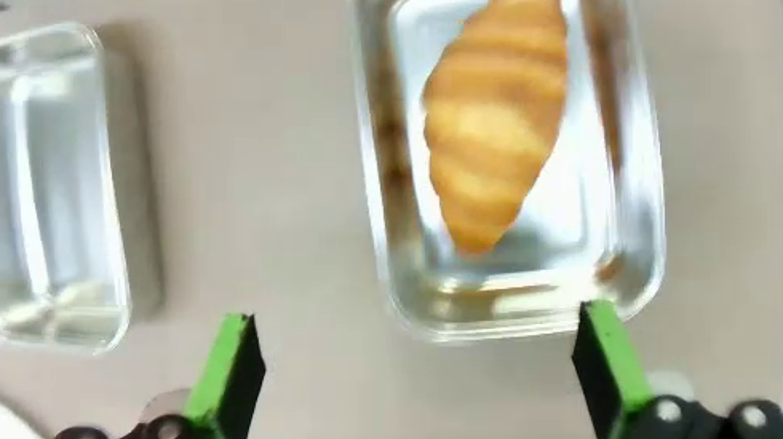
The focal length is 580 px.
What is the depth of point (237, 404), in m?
0.12
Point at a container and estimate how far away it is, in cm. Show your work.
Pixel: (627, 232)
Endpoints: (359, 145), (656, 113)
Apparent size = sqrt((656 - 359)**2 + (145 - 113)**2) = 299 px
Actual size ~ 13.1 cm
Depth = focal length * actual size / apparent size = 580 * 13.1 / 299 = 25.4 cm
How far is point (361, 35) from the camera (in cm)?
25.4
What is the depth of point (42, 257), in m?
0.34
